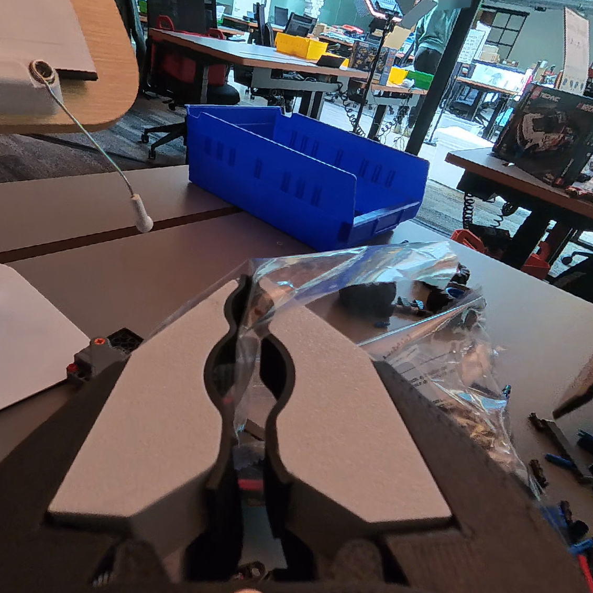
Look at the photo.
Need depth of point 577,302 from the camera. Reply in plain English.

Around 606 mm.

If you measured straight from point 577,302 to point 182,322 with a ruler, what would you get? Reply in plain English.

Roughly 635 mm.

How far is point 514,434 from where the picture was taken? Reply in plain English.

It's about 345 mm away.

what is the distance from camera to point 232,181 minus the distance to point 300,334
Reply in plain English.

Looks like 484 mm.

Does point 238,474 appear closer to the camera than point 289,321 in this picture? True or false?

false

